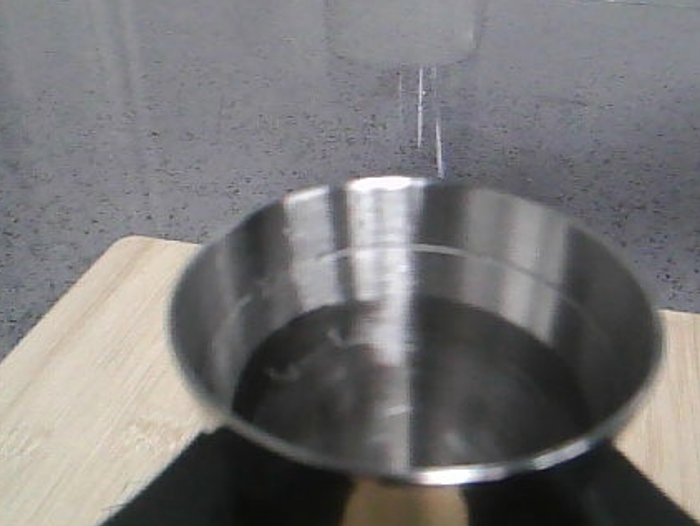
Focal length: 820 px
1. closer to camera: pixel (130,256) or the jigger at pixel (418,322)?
the jigger at pixel (418,322)
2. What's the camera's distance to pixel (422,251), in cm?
approximately 12.1cm
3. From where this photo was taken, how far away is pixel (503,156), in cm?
approximately 45.9cm
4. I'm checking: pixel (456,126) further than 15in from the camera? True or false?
true
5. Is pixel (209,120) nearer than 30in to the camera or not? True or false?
true
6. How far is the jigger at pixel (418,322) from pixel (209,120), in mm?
approximately 403mm
